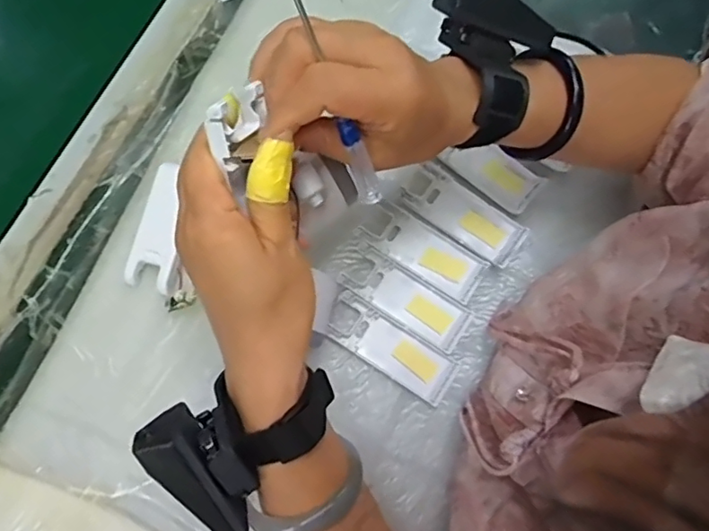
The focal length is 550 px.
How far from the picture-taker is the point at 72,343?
1.436 feet

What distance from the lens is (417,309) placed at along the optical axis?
44.3 centimetres

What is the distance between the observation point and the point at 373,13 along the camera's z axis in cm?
49.8

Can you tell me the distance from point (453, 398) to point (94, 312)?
291mm

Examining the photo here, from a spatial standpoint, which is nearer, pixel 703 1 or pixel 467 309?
pixel 467 309

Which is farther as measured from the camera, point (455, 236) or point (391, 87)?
point (455, 236)

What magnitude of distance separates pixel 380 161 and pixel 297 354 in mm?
111

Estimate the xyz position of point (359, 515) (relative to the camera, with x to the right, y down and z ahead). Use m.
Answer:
(0.003, 0.161, 0.357)

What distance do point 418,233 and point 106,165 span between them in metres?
0.267

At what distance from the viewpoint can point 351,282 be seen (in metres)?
0.441

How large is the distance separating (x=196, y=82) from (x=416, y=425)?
33.5cm

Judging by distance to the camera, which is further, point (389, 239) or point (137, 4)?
point (137, 4)

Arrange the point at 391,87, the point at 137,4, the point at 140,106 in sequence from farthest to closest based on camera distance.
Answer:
the point at 137,4 > the point at 140,106 > the point at 391,87

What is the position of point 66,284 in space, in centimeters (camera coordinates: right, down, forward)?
(-23.2, 1.6, 44.7)

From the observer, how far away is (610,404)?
267mm

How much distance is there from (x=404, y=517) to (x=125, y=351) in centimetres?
24.9

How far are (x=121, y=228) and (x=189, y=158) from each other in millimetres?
218

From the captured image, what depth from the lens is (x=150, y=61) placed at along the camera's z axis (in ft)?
1.583

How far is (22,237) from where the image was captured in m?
0.453

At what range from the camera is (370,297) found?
44.3 centimetres

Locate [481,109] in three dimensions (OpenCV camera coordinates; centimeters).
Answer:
(7.2, -8.8, 31.2)

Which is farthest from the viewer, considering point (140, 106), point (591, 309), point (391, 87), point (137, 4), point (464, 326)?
point (137, 4)

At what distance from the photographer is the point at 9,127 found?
1.109 m
